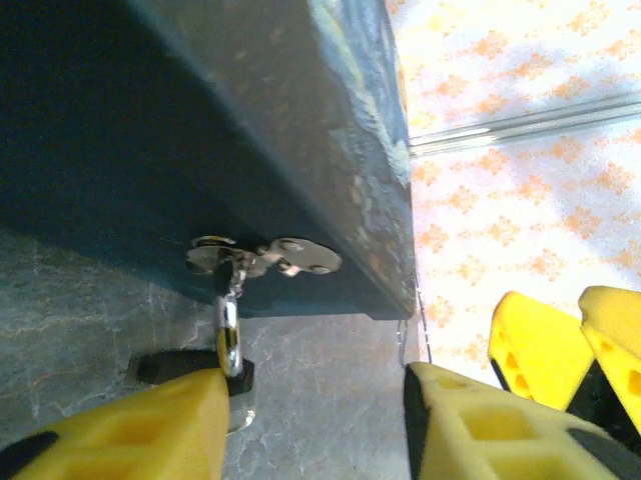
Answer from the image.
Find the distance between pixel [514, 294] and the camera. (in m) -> 0.186
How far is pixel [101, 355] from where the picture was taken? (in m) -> 0.108
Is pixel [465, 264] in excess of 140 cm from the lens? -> No.
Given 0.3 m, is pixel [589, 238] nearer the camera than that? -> No.
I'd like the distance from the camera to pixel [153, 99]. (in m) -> 0.047
